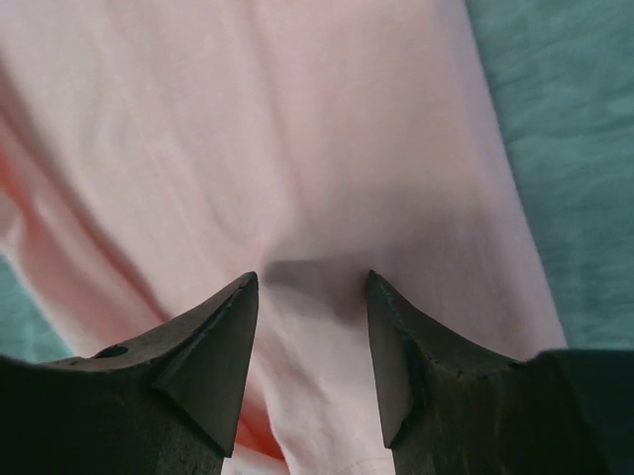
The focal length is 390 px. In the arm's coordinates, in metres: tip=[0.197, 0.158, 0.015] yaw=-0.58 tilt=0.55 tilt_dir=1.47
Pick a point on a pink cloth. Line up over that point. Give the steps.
Pink cloth: pixel (192, 143)
Spot straight below the gripper: (311, 283)
Gap right in the picture ~ -0.046 m
Gap up in the picture ~ 0.050 m
Picture right, in the arm's axes = (cos(yaw), sin(yaw)) = (cos(-0.58), sin(-0.58)) = (0.836, -0.548)
Picture up, in the arm's axes = (-sin(yaw), cos(yaw)) = (0.548, 0.836)
Move = gap right * picture right + gap up * picture up = -0.046 * (0.836, -0.548) + 0.050 * (0.548, 0.836) = (-0.011, 0.067) m
New position = tip + move = (0.197, 0.158) + (-0.011, 0.067) = (0.186, 0.225) m
Length of the move = sqrt((-0.011)**2 + 0.067**2) = 0.068 m
Lined up already (within 0.02 m)? 0.068 >= 0.02, so no
